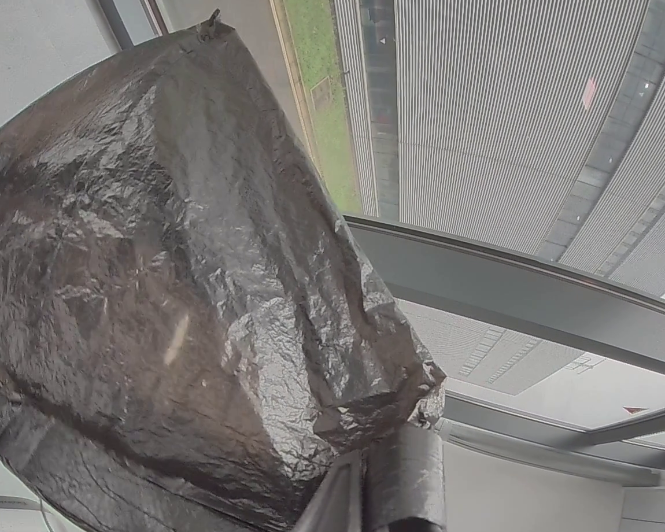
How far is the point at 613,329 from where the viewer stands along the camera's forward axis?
0.536 meters

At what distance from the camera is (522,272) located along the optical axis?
0.651 meters

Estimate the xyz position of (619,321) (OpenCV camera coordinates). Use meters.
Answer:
(0.710, 0.120, 0.542)

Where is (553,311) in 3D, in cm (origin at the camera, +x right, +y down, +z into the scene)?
(51.6, 9.7, 58.9)

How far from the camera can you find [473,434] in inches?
72.51

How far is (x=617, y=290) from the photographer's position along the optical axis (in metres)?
0.583

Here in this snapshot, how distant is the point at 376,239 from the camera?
0.746 meters

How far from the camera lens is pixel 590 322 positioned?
55.8 centimetres

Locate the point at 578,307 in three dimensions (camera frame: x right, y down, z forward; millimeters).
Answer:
(594, 88, 583)

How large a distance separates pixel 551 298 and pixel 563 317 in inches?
2.21

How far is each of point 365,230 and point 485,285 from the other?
0.326m

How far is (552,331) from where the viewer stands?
22.98 inches

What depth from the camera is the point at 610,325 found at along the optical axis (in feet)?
1.780

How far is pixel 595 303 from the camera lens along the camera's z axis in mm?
579
